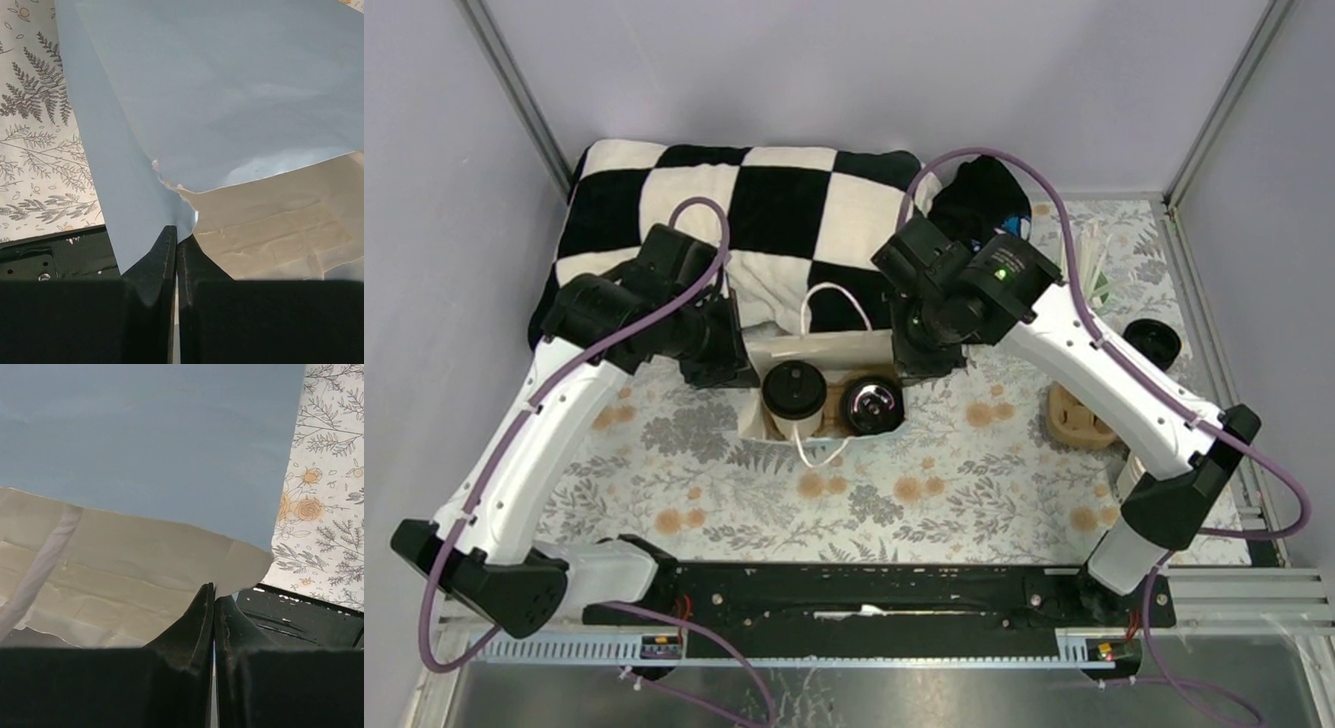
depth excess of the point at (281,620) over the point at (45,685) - 413 mm.
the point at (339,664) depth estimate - 31 mm.
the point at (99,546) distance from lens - 239 mm.
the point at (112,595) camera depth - 226 mm.
